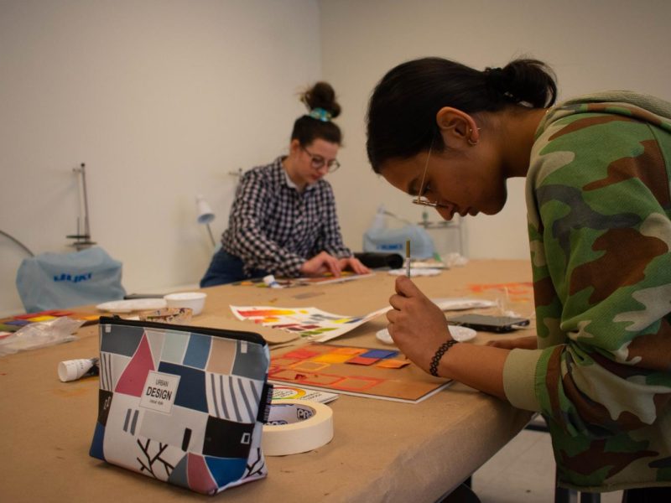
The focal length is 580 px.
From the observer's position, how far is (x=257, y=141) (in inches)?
172

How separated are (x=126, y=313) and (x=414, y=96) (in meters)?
1.02

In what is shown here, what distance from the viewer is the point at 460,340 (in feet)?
3.71

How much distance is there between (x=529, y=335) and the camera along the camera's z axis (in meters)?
1.17

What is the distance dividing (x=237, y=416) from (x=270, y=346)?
62 cm

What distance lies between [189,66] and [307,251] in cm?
174

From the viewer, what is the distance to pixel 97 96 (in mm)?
3241

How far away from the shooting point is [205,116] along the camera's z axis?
395 cm

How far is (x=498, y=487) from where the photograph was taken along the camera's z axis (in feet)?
7.07

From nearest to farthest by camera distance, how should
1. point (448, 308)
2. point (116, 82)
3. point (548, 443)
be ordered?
1. point (448, 308)
2. point (548, 443)
3. point (116, 82)

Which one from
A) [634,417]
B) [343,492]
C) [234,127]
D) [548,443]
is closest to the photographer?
[343,492]

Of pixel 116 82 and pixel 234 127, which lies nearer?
pixel 116 82

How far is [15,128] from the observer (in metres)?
2.86

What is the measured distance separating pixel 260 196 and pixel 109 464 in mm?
2044

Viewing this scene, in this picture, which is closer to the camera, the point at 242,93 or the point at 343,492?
the point at 343,492

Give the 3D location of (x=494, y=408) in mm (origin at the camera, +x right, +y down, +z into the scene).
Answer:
(218, 216, 807)

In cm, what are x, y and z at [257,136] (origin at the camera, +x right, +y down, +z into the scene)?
(-58, -87, 438)

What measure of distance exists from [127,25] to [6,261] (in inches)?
61.2

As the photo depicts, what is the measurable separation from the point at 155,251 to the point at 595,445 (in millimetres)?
3210

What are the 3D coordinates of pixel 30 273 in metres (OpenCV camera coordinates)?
(-1.26, 0.09, 2.39)

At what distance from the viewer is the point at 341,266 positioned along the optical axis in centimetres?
244

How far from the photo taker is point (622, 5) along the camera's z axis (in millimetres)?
3741

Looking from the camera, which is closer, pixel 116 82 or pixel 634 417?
pixel 634 417
